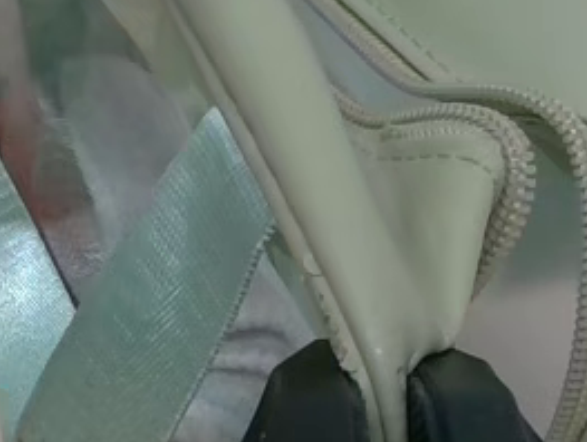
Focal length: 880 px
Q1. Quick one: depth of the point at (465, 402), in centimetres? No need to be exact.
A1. 8 centimetres

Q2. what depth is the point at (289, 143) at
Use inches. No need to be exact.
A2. 4 inches

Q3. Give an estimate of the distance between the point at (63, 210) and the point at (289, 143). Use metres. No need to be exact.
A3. 0.11 metres

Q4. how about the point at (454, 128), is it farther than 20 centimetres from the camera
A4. no

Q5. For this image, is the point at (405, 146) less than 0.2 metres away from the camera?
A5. yes

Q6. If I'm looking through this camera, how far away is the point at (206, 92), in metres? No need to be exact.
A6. 0.11 metres

